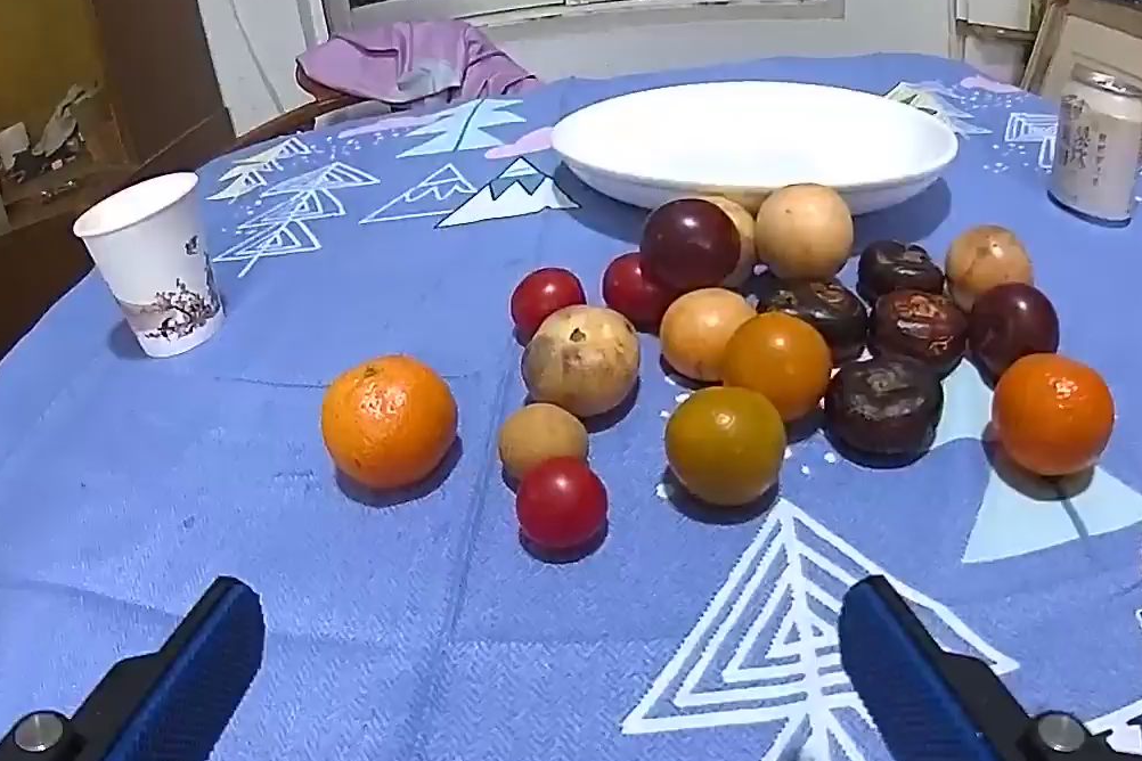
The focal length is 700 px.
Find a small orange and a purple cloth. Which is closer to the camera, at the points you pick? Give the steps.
Small orange: pixel (391, 412), depth ≈ 22.3 cm
Purple cloth: pixel (410, 63), depth ≈ 110.0 cm
Depths: 22.3 < 110.0
Closer to the camera: small orange
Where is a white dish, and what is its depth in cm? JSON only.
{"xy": [740, 140], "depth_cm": 46.5}
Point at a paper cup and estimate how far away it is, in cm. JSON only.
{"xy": [145, 237], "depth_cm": 30.0}
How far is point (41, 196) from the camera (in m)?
1.021
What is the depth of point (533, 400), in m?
0.268
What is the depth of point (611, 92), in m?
0.599
